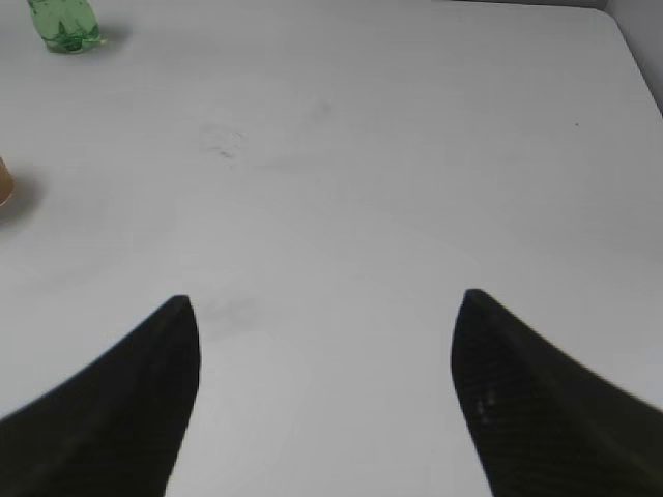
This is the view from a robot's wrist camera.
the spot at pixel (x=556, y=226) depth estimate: 406 millimeters
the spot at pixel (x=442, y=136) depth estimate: 470 millimeters
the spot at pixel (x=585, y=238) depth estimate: 399 millimeters
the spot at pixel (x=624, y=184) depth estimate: 432 millimeters
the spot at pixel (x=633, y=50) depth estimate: 564 millimeters
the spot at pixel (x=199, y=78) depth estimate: 522 millimeters
